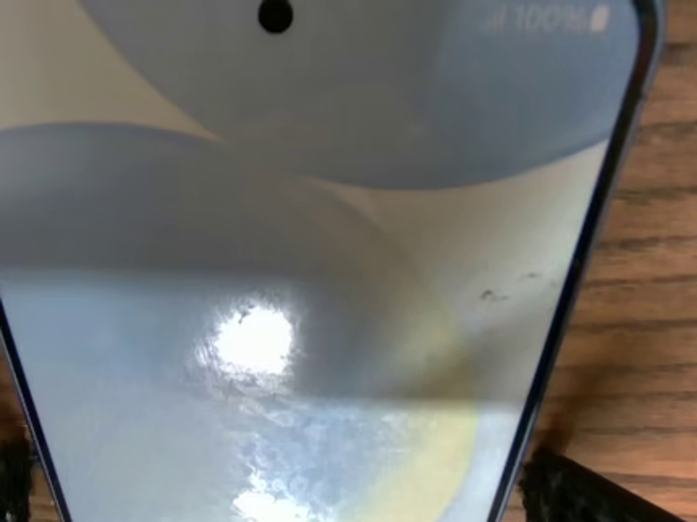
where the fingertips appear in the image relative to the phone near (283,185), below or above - below
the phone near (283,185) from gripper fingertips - 5.8 centimeters
